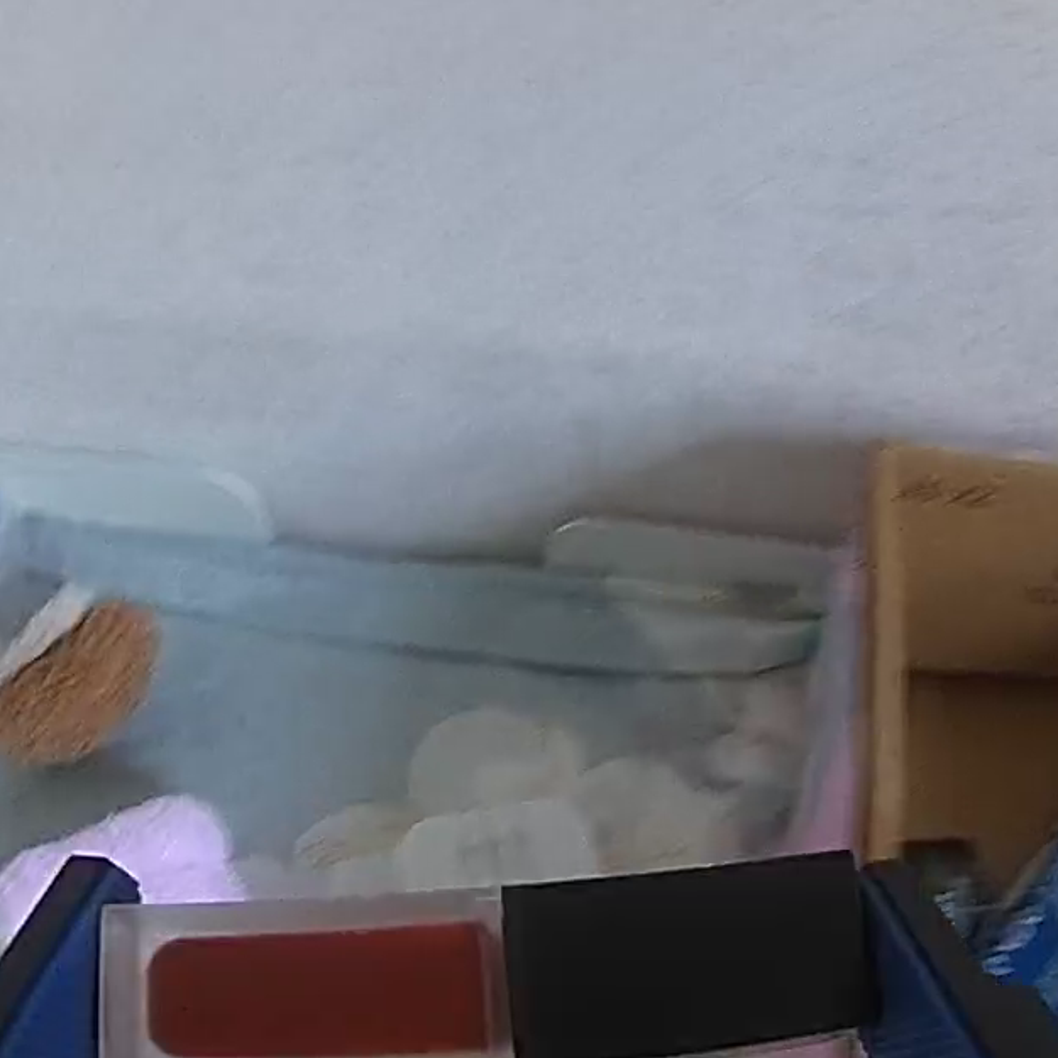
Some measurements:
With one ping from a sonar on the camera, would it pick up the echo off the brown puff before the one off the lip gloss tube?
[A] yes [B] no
[B]
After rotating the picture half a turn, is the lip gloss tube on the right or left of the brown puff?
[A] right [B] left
[B]
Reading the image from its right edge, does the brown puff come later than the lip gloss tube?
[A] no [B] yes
[B]
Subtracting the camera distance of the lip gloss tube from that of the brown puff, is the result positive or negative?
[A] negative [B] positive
[B]
